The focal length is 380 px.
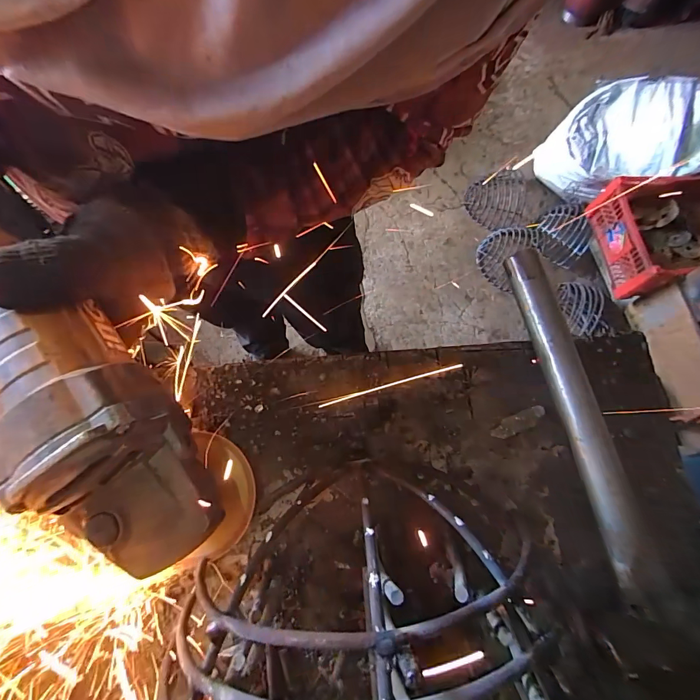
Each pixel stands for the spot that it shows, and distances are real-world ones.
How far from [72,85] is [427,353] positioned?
8.88 inches

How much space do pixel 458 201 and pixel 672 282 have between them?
2.262ft

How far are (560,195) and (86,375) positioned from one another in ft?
4.94

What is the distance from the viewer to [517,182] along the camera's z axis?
4.339ft

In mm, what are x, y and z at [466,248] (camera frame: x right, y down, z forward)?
(405, -352, 1316)

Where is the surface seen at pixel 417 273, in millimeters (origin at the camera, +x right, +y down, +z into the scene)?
(230, -261, 1297)

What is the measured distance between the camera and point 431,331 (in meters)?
1.24

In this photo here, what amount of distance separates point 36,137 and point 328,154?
6.87 inches

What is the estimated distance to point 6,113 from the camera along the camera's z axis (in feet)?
0.69

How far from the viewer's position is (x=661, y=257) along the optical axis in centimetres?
110.3

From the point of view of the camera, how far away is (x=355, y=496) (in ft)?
0.78

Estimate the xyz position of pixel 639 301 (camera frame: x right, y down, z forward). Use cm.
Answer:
(83.7, -14.1, 110.1)

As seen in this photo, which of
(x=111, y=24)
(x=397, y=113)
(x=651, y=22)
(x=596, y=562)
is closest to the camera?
(x=111, y=24)

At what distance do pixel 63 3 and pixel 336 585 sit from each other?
11.64 inches

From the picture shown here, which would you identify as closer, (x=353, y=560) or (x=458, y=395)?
(x=353, y=560)

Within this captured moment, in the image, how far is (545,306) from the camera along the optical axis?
24.8cm

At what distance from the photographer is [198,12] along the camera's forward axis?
5.61 inches

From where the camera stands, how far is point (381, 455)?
24.5cm

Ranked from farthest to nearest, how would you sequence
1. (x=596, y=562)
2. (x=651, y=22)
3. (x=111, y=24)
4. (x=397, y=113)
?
(x=651, y=22) > (x=397, y=113) > (x=596, y=562) > (x=111, y=24)

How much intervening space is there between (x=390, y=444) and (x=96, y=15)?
246 mm

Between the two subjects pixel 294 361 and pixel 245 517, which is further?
pixel 294 361

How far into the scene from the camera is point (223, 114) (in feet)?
0.53

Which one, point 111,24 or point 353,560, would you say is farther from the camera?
point 353,560
